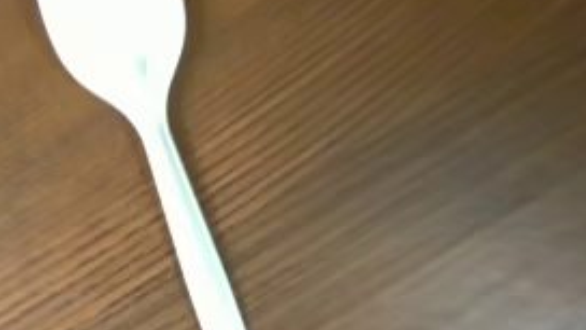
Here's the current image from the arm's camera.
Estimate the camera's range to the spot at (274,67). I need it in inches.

~7.9in

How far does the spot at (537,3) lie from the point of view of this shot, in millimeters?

~218mm

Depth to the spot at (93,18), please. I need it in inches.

~7.0in

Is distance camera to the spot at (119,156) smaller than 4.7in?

no

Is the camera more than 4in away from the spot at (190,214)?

yes

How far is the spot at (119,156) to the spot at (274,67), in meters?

~0.051m

